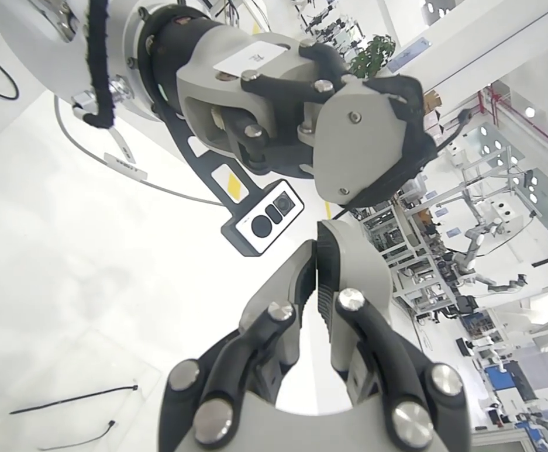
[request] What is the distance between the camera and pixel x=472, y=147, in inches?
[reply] 210.9 in
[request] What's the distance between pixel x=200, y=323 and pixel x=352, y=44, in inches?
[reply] 281.0 in
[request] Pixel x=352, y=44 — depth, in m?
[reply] 5.830 m
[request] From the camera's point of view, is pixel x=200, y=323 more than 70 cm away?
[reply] No
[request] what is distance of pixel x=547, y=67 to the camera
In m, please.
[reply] 4.351 m
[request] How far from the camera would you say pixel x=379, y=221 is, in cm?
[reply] 439.2 cm
